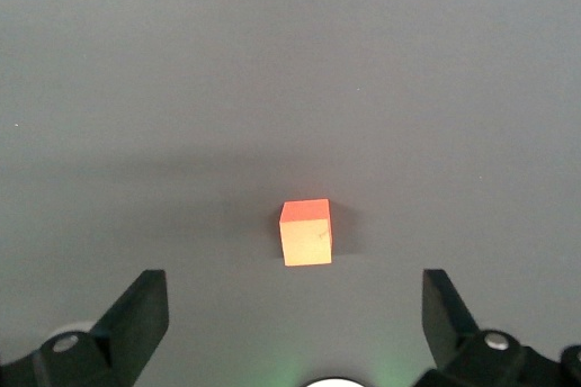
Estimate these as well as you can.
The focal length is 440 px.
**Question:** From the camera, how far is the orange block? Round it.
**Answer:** It's 22 inches away.

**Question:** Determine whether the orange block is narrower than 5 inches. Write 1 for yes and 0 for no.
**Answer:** 1

